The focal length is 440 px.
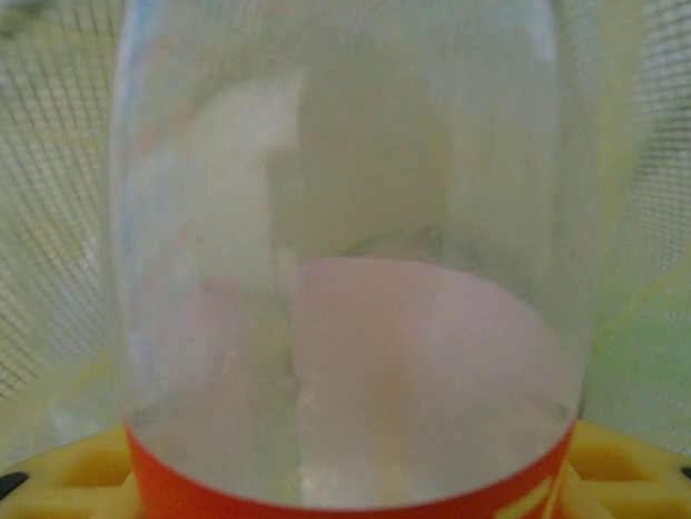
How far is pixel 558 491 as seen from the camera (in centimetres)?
5.8

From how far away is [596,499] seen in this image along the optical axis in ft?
0.182

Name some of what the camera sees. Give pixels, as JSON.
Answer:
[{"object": "clear bottle", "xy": [347, 324]}]

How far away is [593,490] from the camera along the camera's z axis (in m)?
0.058

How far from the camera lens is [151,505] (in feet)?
0.185
